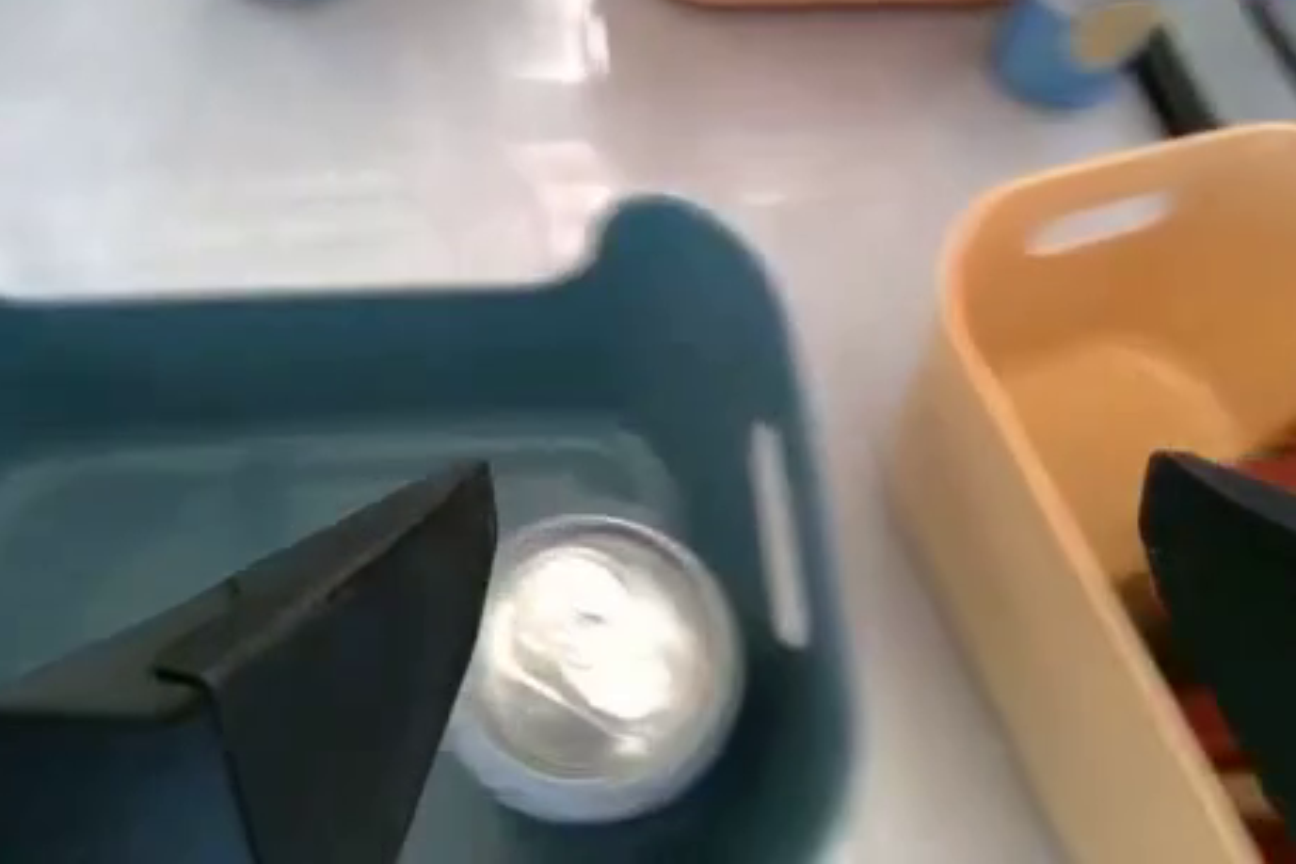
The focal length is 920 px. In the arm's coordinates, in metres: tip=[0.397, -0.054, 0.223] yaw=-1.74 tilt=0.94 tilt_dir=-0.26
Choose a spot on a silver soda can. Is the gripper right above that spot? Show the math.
Silver soda can: at (602, 696)
Going straight down, the gripper lands at: (723, 700)
Gap right in the picture ≈ -0.026 m
Gap up in the picture ≈ -0.002 m
Picture right, in the arm's axes = (cos(yaw), sin(yaw)) = (cos(-1.74), sin(-1.74)) = (-0.168, -0.986)
Picture up, in the arm's axes = (-sin(yaw), cos(yaw)) = (0.986, -0.168)
Move = gap right × picture right + gap up × picture up = -0.026 × (-0.168, -0.986) + (-0.002) × (0.986, -0.168) = (0.002, 0.026) m
Goal = tip + move = (0.397, -0.054) + (0.002, 0.026) = (0.399, -0.028) m
Length of the move = √(0.002² + 0.026²) = 0.026 m
Lined up (within 0.02 m)? 0.026 ≥ 0.02, so no
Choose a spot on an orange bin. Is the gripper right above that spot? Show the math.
Orange bin: at (1159, 269)
Going straight down, the gripper lands at: (723, 700)
Gap right in the picture ≈ 0.170 m
Gap up in the picture ≈ 0.173 m
Picture right, in the arm's axes = (cos(yaw), sin(yaw)) = (cos(-1.74), sin(-1.74)) = (-0.168, -0.986)
Picture up, in the arm's axes = (-sin(yaw), cos(yaw)) = (0.986, -0.168)
Move = gap right × picture right + gap up × picture up = 0.170 × (-0.168, -0.986) + 0.173 × (0.986, -0.168) = (0.142, -0.197) m
Goal = tip + move = (0.397, -0.054) + (0.142, -0.197) = (0.539, -0.251) m
Length of the move = √(0.142² + (-0.197)²) = 0.243 m
Lined up (within 0.02 m)? 0.243 ≥ 0.02, so no
